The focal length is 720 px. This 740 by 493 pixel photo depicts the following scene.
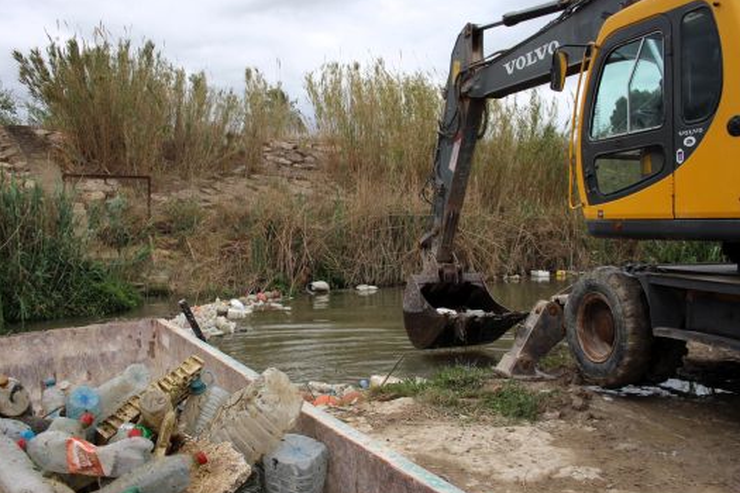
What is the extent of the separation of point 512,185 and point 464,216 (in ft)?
6.86

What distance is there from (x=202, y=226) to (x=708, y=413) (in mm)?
8967

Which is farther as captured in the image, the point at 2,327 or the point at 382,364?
the point at 2,327

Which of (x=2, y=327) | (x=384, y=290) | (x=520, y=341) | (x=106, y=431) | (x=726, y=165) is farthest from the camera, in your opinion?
(x=384, y=290)

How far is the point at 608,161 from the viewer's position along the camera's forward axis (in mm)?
5291

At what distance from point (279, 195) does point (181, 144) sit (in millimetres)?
3941

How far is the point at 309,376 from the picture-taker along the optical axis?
6388 mm

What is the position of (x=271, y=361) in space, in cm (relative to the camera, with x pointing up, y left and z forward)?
(-112, 96, 702)

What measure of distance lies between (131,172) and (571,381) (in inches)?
417

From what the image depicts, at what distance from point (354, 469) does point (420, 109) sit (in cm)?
1249

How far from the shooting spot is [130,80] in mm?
14248

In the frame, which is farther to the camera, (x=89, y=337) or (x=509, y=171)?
(x=509, y=171)

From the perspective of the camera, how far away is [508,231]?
1329cm

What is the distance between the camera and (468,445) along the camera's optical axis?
435 centimetres

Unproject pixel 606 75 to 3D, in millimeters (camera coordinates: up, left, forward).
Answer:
(1246, -1723, 5294)

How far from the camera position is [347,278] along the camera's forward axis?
12129 mm

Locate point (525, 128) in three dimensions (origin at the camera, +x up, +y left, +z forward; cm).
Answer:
(242, -319, 1494)

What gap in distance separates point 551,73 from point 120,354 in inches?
155

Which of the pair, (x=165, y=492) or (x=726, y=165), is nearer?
(x=165, y=492)

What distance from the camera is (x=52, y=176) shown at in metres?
12.9

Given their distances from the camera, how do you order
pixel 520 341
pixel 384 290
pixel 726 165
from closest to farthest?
1. pixel 726 165
2. pixel 520 341
3. pixel 384 290

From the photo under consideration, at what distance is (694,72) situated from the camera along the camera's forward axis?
14.8 ft

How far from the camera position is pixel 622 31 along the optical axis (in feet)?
16.7
